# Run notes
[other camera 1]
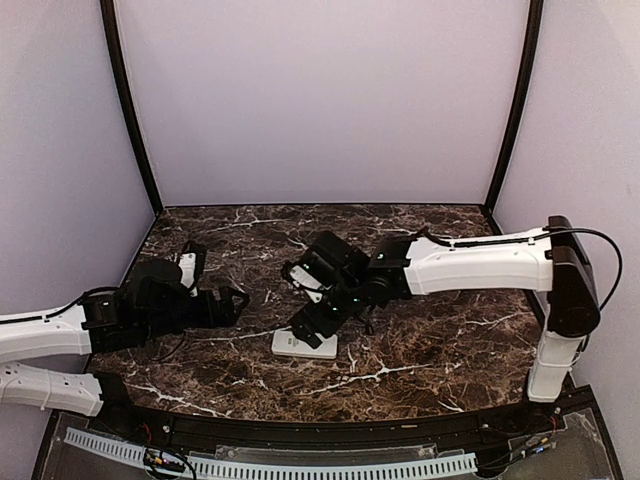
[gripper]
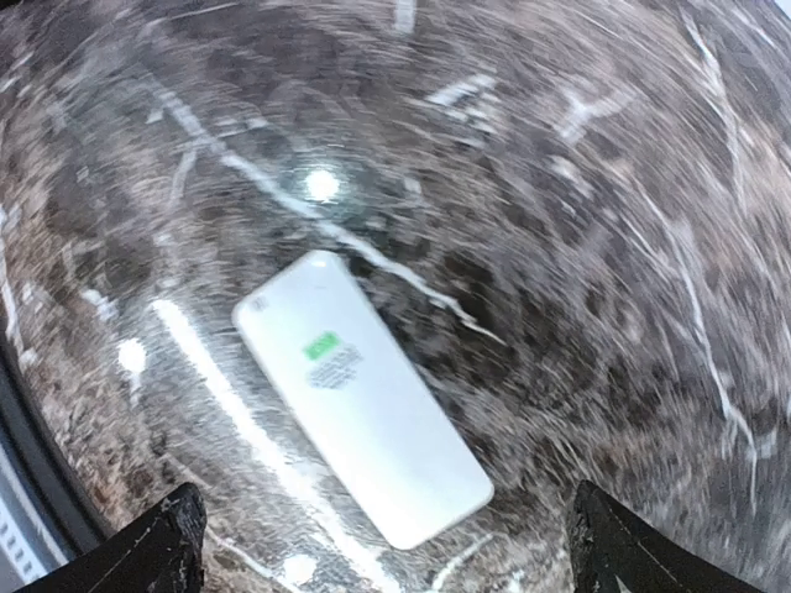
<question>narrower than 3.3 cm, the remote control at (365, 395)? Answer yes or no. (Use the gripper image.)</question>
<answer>no</answer>
